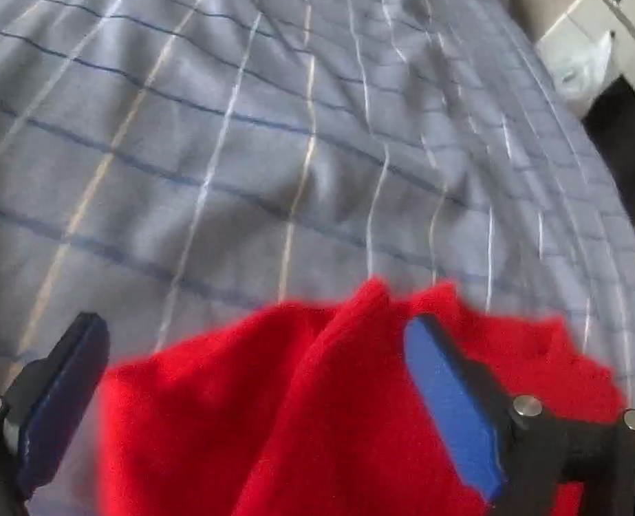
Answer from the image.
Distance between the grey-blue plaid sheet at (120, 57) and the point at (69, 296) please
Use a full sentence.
The distance of the grey-blue plaid sheet at (120, 57) from the point at (69, 296) is about 14.0 cm.
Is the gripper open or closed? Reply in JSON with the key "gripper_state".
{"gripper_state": "open"}
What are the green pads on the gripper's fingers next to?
The pads on the gripper's fingers are blue, not green, and they are next to a piece of fabric.
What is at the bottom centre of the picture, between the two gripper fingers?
It is a piece of soft red cloth.
